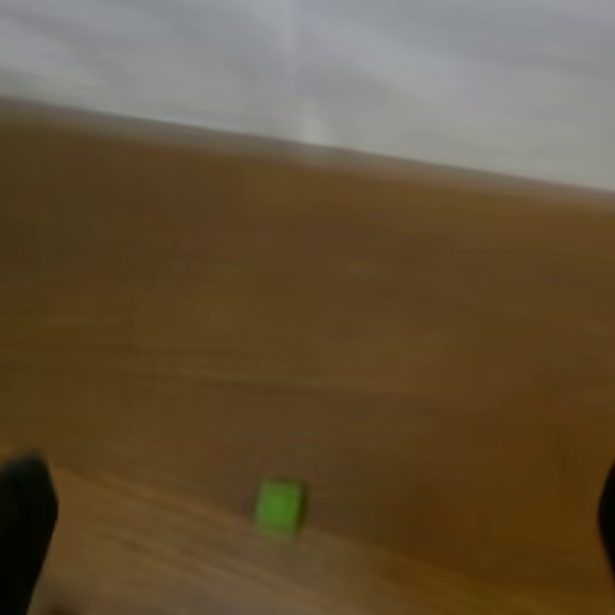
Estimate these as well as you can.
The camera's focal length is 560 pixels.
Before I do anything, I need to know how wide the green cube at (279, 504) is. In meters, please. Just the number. 0.030
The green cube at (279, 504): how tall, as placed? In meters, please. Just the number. 0.026
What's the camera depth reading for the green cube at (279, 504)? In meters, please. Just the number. 0.375
